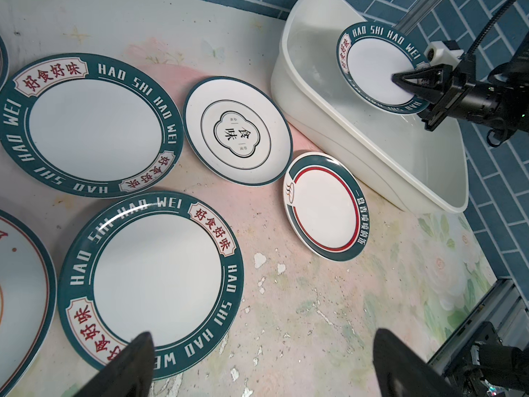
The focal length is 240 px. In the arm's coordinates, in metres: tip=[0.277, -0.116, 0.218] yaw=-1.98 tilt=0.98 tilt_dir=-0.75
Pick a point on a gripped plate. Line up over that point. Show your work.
Gripped plate: pixel (375, 65)
Going straight down, the gripper lands at: (177, 321)
Gap right in the image ≈ 0.243 m
Gap up in the image ≈ 0.356 m
Image right, in the arm's axes = (cos(yaw), sin(yaw)) = (cos(-1.98), sin(-1.98)) = (-0.398, -0.917)
Image up, in the arm's axes = (-sin(yaw), cos(yaw)) = (0.917, -0.398)
Move = gap right × image right + gap up × image up = 0.243 × (-0.398, -0.917) + 0.356 × (0.917, -0.398) = (0.230, -0.365) m
Goal = tip + move = (0.277, -0.116) + (0.230, -0.365) = (0.507, -0.481) m
Distance to move = √(0.230² + (-0.365)²) = 0.431 m
Lined up to begin with (within 0.02 m)? 0.431 ≥ 0.02, so no
